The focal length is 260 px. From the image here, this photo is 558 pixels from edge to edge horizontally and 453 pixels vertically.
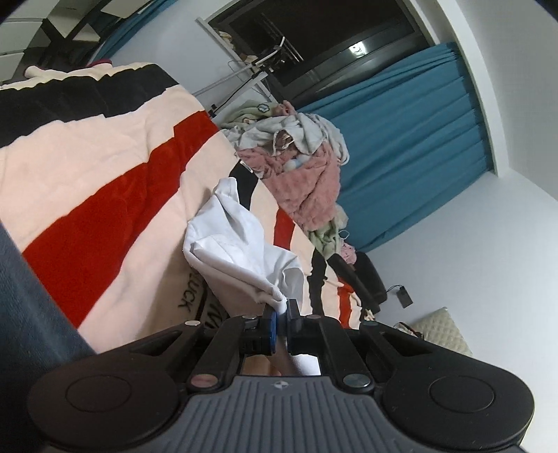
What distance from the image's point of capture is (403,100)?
1.576 m

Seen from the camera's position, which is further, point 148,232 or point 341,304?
point 341,304

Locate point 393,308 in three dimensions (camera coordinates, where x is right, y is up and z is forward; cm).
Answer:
(86.2, -50.2, 183.0)

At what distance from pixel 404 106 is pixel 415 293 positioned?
4.725 ft

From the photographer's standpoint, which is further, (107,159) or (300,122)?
(300,122)

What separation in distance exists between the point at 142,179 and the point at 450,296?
6.382ft

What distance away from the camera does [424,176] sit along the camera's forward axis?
1.960 metres

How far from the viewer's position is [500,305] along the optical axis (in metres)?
1.248

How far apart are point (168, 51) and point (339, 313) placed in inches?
73.86

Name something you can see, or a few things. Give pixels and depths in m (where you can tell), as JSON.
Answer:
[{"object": "crumpled white garment", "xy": [237, 244]}, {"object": "striped blanket", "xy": [87, 167], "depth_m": 0.244}]

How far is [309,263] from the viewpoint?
33.99 inches

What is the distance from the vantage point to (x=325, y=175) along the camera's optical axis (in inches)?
54.22

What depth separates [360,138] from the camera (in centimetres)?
176.1

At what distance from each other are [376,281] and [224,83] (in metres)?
1.814

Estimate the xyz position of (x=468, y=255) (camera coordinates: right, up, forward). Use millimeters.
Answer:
(1456, -95, 1652)

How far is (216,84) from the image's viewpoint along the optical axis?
1.267m

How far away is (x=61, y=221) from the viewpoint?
18.8cm

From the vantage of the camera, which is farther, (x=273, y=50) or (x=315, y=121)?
(x=315, y=121)
